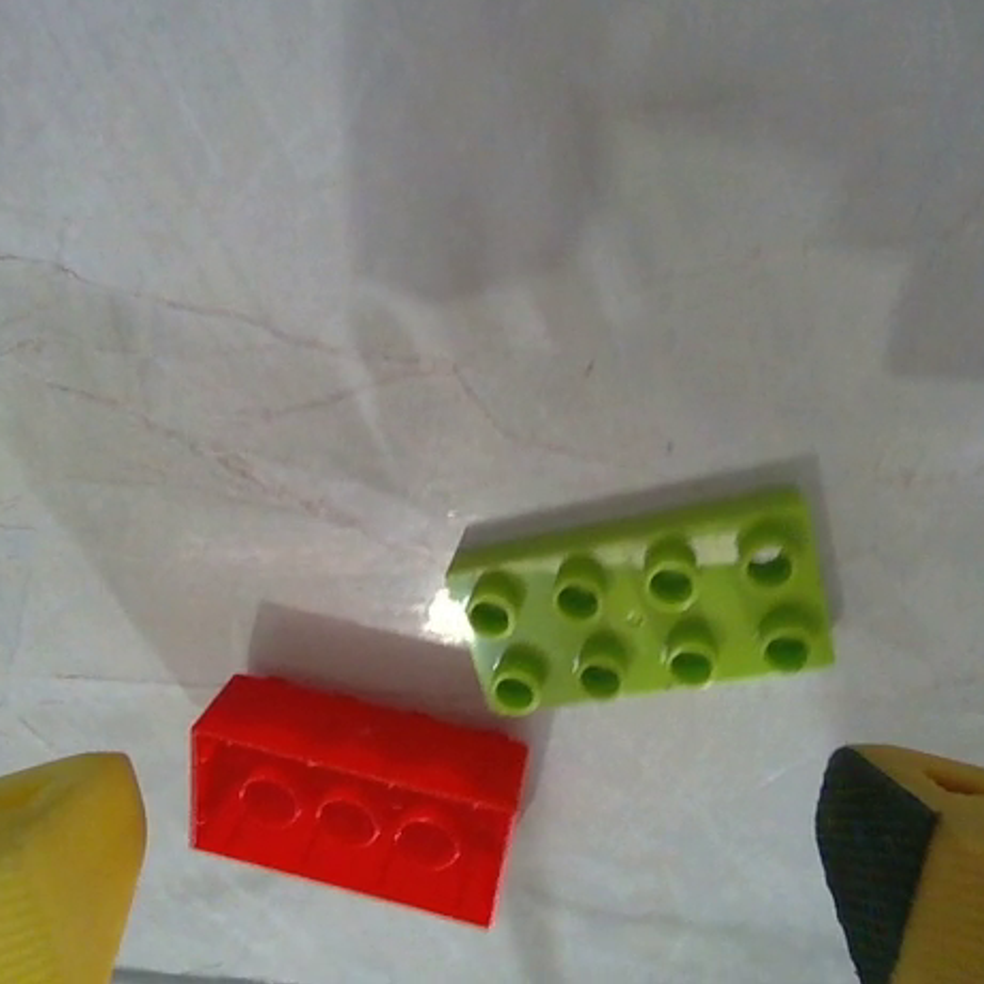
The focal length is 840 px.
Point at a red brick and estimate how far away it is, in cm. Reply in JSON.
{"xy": [355, 799], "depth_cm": 16.5}
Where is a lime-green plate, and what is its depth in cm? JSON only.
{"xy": [649, 600], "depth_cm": 14.2}
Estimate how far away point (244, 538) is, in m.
0.171
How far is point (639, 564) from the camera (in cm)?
14.6
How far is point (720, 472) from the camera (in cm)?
14.7
